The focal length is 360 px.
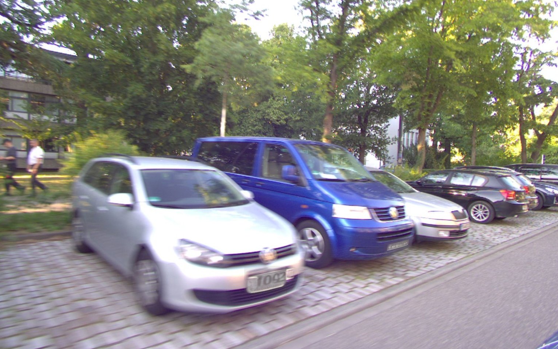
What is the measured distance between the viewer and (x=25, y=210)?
7.34m

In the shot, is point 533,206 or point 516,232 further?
point 533,206

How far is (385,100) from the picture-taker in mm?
24734

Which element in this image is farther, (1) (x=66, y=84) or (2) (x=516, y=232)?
(1) (x=66, y=84)

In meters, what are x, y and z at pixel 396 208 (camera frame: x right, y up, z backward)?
(1.68, -0.47, -5.41)

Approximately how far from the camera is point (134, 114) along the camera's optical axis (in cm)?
1469

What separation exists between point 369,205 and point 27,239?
17.7ft

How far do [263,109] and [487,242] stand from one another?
29871mm

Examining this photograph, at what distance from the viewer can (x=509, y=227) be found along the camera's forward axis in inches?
380

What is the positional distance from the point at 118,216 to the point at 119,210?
0.07 metres

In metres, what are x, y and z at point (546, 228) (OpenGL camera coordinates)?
(6.95, -1.34, -10.09)

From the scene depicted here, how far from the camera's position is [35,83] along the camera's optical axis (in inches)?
1370

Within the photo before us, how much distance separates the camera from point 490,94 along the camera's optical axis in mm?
20961

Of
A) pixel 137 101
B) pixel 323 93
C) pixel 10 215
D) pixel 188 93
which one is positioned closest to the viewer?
pixel 10 215

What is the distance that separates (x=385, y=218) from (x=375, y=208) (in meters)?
0.19

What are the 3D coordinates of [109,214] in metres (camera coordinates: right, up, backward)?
(-2.05, -0.46, -4.24)

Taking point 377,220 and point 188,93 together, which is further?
point 188,93

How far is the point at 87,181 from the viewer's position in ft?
17.6

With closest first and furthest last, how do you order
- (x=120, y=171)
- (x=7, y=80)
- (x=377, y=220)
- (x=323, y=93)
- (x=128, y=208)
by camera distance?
(x=128, y=208), (x=120, y=171), (x=377, y=220), (x=323, y=93), (x=7, y=80)

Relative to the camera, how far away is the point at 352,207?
5200 millimetres

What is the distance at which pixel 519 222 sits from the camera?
420 inches

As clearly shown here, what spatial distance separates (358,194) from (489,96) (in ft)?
63.8

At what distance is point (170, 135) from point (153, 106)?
5.16 ft
